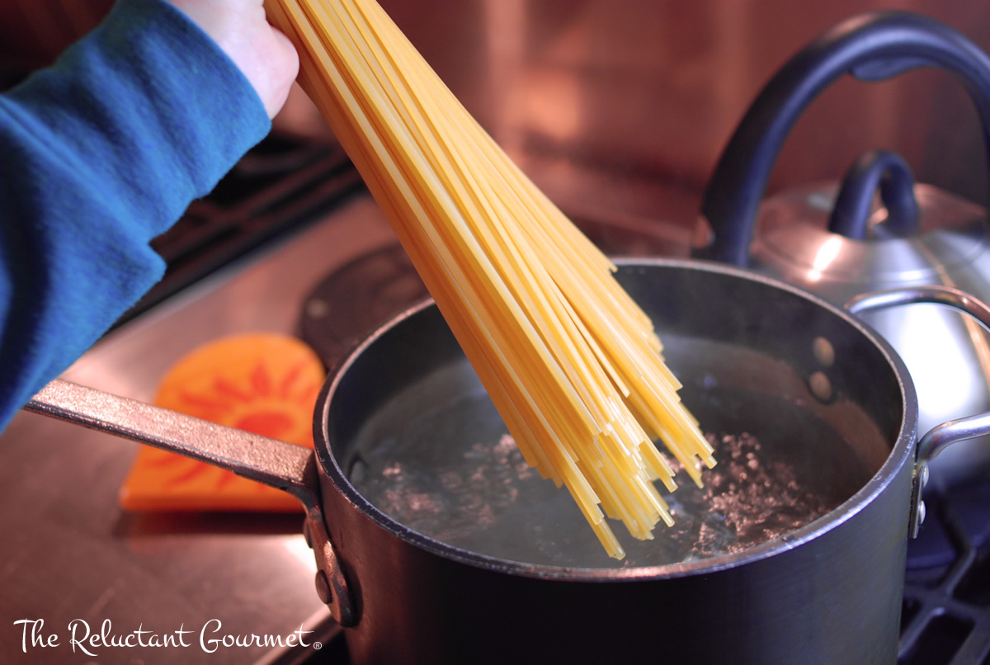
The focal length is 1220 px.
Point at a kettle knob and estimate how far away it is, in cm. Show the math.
Pixel: (865, 190)
Opposite edges: (833, 233), (909, 167)
Span in the image = √((909 - 833)² + (233 - 167)²) = 101 px
Physical span ≈ 5.5 cm
Distance from the camera = focal length · physical span / span in the image = 1220 · 5.5 / 101 = 66.4 cm
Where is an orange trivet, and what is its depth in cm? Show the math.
Pixel: (237, 402)
Opposite edges: (152, 511), (298, 341)
Span in the image = √((298 - 152)² + (511 - 341)²) = 224 px
Physical span ≈ 14.0 cm
Distance from the camera = focal length · physical span / span in the image = 1220 · 14.0 / 224 = 76.2 cm
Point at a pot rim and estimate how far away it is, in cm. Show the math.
Pixel: (665, 569)
Opposite edges: (333, 485), (912, 445)
Span in the image = √((912 - 333)² + (485 - 445)²) = 580 px
Physical span ≈ 21.6 cm
Distance from the camera = focal length · physical span / span in the image = 1220 · 21.6 / 580 = 45.4 cm
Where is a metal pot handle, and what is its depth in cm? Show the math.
Pixel: (217, 453)
Opposite edges: (56, 379), (351, 596)
Span in the image = √((351 - 56)² + (596 - 379)²) = 366 px
Physical span ≈ 15.0 cm
Distance from the camera = focal length · physical span / span in the image = 1220 · 15.0 / 366 = 50.0 cm
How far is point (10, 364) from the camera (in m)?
0.44
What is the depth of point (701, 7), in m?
0.83
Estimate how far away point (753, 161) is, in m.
0.66
